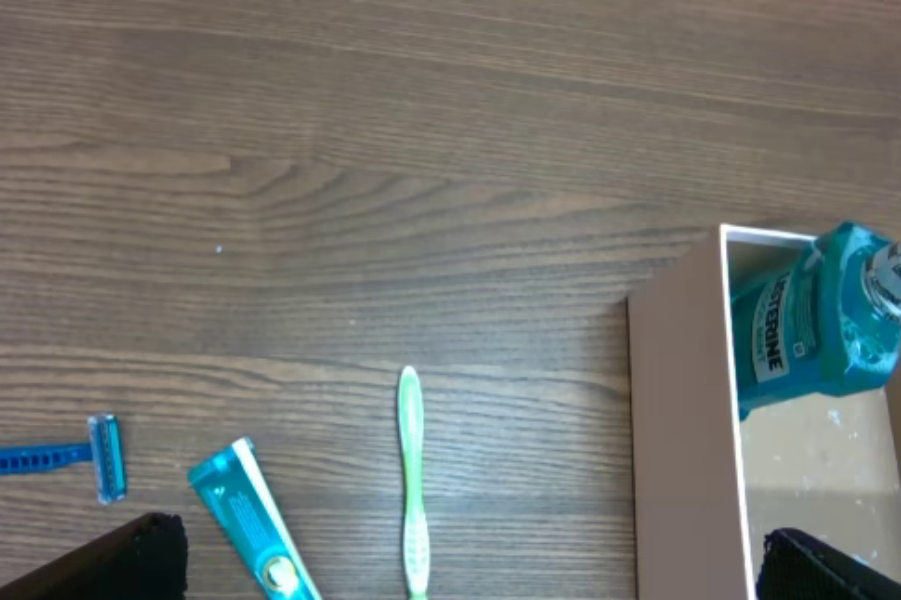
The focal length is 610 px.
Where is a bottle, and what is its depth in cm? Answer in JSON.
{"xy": [822, 316], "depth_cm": 25.5}
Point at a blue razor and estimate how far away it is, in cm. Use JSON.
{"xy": [25, 457], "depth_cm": 29.2}
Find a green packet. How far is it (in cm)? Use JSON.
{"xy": [227, 480], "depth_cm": 30.2}
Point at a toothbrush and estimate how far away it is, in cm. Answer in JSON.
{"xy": [417, 545], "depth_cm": 30.8}
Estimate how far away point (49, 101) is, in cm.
34.9
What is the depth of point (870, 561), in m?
0.36
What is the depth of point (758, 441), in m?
0.37
